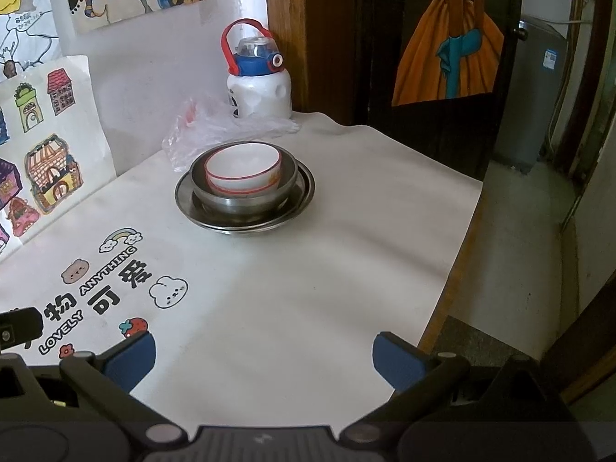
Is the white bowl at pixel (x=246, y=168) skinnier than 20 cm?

Yes.

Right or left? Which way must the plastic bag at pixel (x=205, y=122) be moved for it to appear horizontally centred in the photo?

Right.

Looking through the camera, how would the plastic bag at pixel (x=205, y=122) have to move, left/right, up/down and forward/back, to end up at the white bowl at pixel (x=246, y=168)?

5.5 cm to the right / 7.1 cm down / 3.9 cm back.

